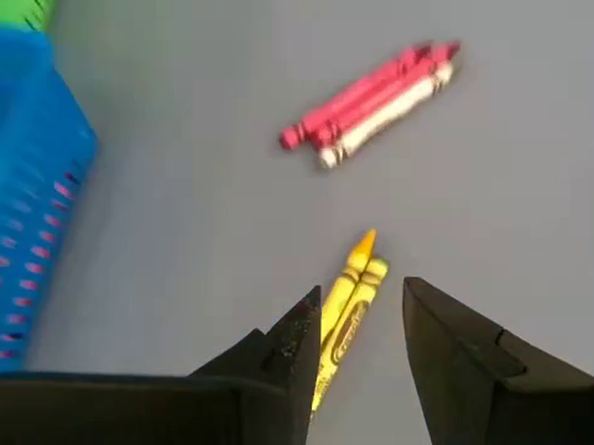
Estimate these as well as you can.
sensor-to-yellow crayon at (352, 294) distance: 16.9 centimeters
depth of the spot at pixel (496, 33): 20.5 centimeters
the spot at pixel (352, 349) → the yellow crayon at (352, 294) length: 2.3 centimeters
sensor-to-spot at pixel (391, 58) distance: 20.5 centimeters
